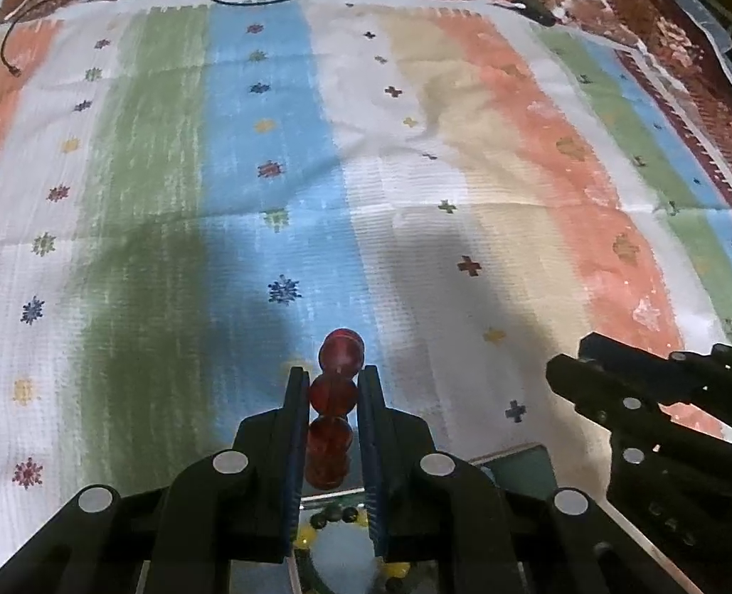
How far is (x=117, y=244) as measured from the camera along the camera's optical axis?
0.288 meters

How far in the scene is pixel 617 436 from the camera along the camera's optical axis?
12.6 cm

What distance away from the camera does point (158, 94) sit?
0.371 meters

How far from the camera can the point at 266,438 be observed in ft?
0.281

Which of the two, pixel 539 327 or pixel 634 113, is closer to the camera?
pixel 539 327

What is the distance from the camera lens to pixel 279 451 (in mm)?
81

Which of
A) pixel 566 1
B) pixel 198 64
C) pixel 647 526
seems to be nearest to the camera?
pixel 647 526

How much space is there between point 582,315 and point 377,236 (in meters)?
0.186

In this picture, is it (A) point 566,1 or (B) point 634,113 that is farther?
(A) point 566,1

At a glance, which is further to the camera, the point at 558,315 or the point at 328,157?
the point at 328,157

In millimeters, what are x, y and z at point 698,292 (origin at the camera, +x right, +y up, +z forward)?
(377, 0, 389)

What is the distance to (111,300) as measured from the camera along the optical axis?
10.49 inches

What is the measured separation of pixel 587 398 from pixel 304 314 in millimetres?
195

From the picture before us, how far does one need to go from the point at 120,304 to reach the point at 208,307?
63 millimetres

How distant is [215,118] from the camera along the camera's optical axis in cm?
36.9

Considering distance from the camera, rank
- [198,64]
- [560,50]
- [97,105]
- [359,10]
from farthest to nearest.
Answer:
[560,50]
[359,10]
[198,64]
[97,105]

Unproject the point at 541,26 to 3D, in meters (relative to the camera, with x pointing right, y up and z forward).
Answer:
(0.316, 0.461, 0.610)

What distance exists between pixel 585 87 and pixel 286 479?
2.212 feet

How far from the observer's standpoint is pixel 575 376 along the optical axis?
0.166 m

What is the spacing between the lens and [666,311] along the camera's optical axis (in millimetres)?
366

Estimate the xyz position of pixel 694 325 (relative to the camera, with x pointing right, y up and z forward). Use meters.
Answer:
(0.346, -0.035, 0.364)

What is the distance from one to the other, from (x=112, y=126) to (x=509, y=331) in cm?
39.6

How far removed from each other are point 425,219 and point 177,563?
12.86 inches
